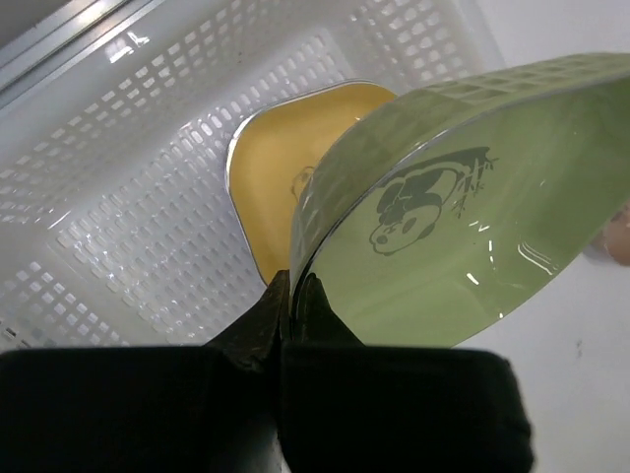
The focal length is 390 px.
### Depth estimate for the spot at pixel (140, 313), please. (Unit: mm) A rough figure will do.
About 302 mm.

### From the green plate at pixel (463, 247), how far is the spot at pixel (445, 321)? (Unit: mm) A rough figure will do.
About 41 mm.

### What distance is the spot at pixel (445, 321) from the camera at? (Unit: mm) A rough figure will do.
About 207 mm.

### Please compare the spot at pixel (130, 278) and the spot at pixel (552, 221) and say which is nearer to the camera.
The spot at pixel (552, 221).

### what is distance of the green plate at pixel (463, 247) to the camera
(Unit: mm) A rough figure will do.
About 208 mm.

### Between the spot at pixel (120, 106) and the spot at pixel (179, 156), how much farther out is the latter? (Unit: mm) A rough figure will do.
About 78 mm.

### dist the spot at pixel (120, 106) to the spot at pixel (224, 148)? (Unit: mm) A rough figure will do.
About 95 mm.

